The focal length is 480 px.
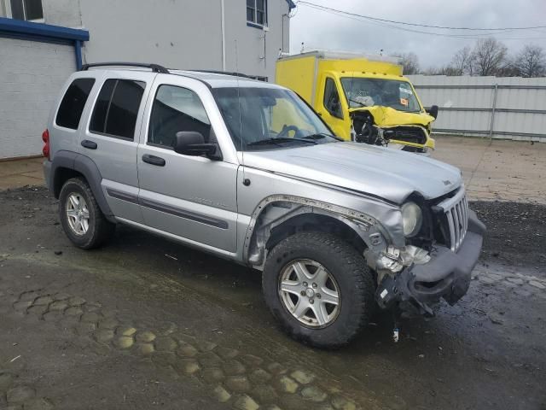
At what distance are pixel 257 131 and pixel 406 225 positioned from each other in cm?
152

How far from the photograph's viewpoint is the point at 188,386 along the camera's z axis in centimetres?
293

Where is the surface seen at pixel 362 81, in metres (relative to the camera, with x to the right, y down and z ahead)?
(1.77, -2.45, 9.52)

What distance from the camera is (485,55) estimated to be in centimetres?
5578

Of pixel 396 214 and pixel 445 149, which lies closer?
pixel 396 214

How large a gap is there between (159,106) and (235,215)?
4.49 ft

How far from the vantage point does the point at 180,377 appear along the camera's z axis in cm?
302

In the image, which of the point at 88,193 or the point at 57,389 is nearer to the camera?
the point at 57,389

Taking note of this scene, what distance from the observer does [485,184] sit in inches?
381

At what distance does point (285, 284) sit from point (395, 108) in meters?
6.77

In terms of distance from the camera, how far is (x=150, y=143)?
14.1 ft

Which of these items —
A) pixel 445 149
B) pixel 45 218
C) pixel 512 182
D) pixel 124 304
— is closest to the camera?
pixel 124 304

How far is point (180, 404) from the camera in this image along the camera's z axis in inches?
109

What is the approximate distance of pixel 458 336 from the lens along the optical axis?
3.69 meters

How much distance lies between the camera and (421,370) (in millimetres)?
3238

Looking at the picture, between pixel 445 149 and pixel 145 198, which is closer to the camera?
pixel 145 198

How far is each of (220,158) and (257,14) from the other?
1675 cm

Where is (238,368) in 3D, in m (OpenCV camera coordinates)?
(-0.23, 1.07, 3.14)

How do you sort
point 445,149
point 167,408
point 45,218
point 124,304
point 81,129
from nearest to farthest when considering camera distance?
point 167,408
point 124,304
point 81,129
point 45,218
point 445,149

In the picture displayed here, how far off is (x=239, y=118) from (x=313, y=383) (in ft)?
7.16

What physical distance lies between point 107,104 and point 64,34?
7.84 m

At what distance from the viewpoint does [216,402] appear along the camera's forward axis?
2.80 meters

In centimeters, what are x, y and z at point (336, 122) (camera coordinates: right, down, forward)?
(121, -157, 912)
